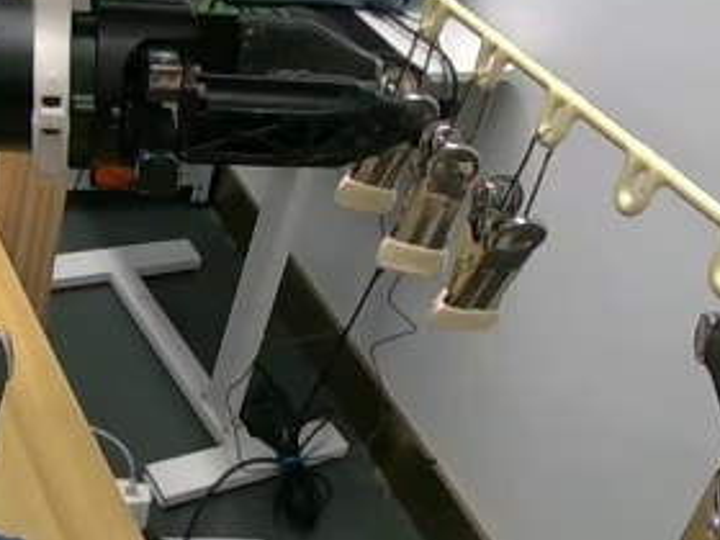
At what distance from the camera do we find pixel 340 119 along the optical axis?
0.303 meters

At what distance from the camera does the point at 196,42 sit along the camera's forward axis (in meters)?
0.291

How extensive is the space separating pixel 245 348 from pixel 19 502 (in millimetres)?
836

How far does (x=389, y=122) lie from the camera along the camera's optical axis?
12.07 inches

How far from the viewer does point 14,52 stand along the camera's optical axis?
0.278 metres

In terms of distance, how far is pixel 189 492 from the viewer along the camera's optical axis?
120.4 centimetres

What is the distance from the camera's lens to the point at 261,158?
1.009 ft

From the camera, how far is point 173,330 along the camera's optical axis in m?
1.417

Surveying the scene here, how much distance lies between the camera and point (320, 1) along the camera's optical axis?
3.738 feet

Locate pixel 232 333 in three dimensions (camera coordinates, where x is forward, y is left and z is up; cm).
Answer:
(128.0, 16.6, -8.0)

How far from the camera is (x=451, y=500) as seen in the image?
1263 millimetres

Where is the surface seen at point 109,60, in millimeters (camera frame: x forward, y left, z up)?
(282, 73, 60)

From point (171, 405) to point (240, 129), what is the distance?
3.525 ft

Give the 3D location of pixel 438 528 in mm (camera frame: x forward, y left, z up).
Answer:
(1286, -96, -325)
